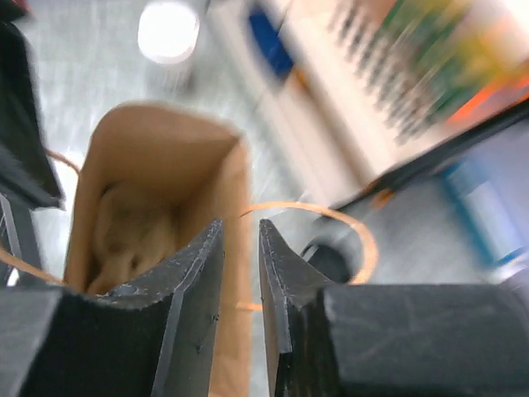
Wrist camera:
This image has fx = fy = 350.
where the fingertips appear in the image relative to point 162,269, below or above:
above
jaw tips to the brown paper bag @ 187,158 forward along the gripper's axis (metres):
0.16
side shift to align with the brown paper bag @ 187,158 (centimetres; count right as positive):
-6
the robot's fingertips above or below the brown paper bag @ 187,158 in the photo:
below
